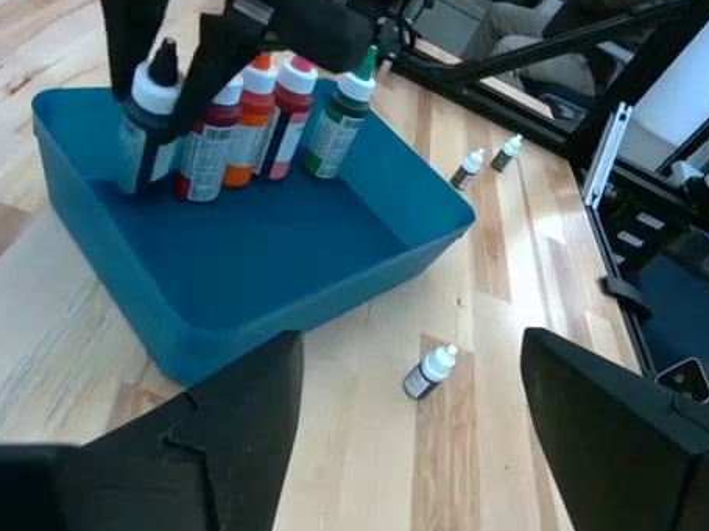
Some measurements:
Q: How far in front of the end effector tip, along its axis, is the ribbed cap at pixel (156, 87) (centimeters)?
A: 19.3 centimeters
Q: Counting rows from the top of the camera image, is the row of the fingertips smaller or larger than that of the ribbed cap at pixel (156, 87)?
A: Larger
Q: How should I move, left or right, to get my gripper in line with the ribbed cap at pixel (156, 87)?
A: Left
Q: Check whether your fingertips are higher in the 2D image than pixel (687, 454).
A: Yes
